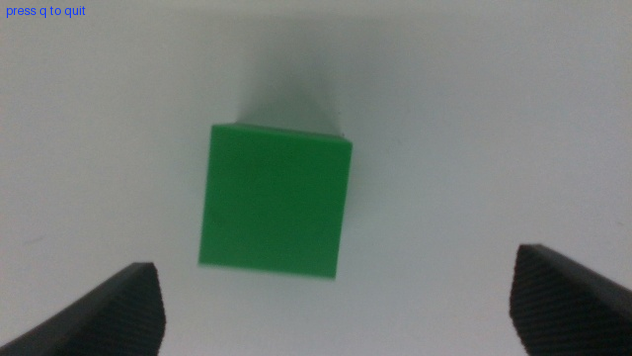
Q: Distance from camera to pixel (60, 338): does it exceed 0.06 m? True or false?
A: True
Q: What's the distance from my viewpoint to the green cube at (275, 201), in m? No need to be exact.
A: 0.16 m
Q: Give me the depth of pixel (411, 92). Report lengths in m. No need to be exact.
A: 0.20 m
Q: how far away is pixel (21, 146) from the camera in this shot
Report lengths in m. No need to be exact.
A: 0.20 m
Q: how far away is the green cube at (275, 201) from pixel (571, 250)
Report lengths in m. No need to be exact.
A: 0.15 m
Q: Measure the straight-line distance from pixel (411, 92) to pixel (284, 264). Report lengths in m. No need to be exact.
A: 0.10 m
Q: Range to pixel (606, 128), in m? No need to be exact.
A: 0.21 m
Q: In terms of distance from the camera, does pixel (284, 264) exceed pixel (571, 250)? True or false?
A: False
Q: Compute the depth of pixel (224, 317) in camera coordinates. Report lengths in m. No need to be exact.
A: 0.22 m
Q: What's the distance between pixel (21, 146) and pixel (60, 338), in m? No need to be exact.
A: 0.16 m
